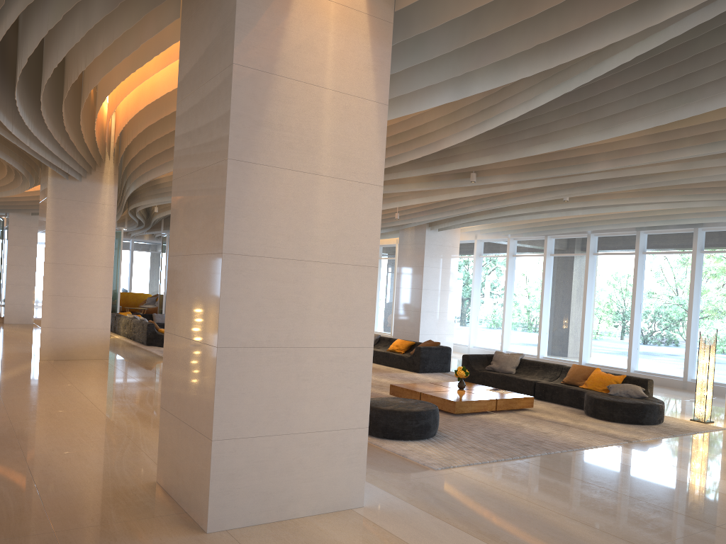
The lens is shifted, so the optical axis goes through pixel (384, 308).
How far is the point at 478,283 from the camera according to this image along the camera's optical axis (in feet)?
63.1

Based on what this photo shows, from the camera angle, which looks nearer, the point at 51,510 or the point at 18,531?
the point at 18,531

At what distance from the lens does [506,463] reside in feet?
21.3

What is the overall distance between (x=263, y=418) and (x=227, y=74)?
236 cm

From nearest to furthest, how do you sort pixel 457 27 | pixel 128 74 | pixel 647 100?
pixel 457 27 < pixel 647 100 < pixel 128 74

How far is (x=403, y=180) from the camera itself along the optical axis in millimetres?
10804

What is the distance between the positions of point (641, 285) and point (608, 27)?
11377 millimetres

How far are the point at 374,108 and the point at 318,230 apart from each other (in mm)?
1056

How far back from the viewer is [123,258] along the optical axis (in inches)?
1146

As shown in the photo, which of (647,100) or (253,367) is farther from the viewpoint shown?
(647,100)

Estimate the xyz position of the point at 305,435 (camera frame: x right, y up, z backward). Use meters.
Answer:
(-0.58, -0.93, -4.58)

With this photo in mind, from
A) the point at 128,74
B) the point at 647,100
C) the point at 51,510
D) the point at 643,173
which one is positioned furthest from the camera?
the point at 643,173

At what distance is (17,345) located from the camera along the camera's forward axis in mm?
14295

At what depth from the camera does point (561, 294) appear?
1670 cm

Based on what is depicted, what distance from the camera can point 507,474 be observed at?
6.10 m

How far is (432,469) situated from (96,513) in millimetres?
2995

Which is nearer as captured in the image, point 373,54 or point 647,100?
point 373,54

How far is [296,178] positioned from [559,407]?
7.13 metres

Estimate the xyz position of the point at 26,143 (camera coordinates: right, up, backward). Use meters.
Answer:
(-5.15, 2.37, -9.05)

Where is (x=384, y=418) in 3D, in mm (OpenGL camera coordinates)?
(-2, -1251, -7145)

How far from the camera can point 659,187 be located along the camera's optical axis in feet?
34.0

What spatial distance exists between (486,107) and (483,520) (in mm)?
4116

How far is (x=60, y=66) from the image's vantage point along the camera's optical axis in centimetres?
938
